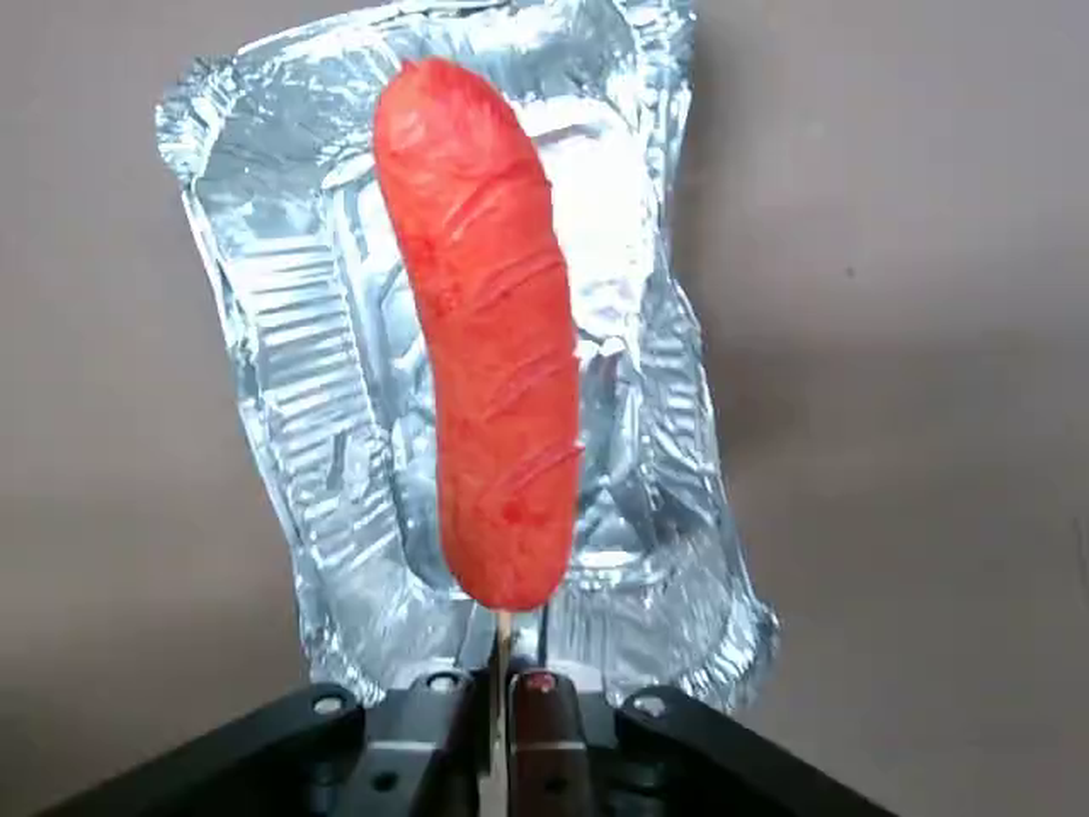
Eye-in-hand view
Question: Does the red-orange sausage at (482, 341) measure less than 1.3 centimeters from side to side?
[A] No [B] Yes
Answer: A

